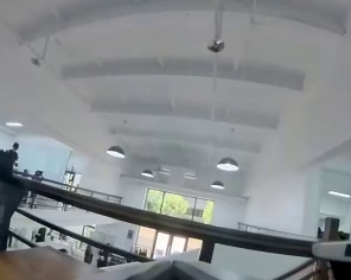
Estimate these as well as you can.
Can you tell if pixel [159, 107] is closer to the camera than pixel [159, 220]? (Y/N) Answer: N
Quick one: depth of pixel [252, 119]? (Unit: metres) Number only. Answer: 4.42
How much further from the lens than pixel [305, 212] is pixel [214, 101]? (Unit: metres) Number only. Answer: 1.30
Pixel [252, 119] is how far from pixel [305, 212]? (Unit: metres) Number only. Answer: 2.56
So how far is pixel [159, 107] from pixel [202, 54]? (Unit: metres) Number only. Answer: 2.05
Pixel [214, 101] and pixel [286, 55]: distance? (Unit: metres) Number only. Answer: 1.71
